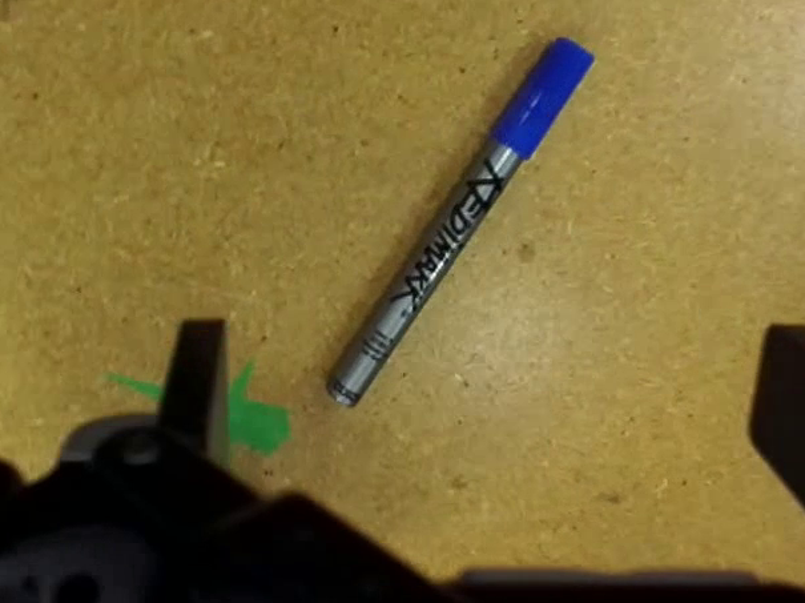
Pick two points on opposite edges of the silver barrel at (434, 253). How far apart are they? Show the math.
Physical size ≈ 12.2 cm
Edge pixels: (335, 400), (507, 147)
Size in the image = √((507 − 335)² + (400 − 147)²) = 306 px
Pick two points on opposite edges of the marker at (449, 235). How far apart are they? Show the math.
Physical size ≈ 17.0 cm
Edge pixels: (339, 401), (577, 44)
Size in the image = √((577 − 339)² + (401 − 44)²) = 429 px
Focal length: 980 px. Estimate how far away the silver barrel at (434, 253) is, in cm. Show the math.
Depth = focal length × physical size ÷ size in the image = 980 × 12.2 ÷ 306 = 39.1 cm
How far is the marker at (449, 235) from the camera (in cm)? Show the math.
Depth = focal length × physical size ÷ size in the image = 980 × 17.0 ÷ 429 = 38.8 cm
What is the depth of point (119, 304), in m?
0.382
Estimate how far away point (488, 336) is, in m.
0.420
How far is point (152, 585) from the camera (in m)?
0.112
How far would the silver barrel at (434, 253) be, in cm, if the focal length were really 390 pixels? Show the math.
Depth = focal length × physical size ÷ size in the image = 390 × 12.2 ÷ 306 = 15.5 cm
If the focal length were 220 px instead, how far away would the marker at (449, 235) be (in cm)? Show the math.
Depth = focal length × physical size ÷ size in the image = 220 × 17.0 ÷ 429 = 8.7 cm
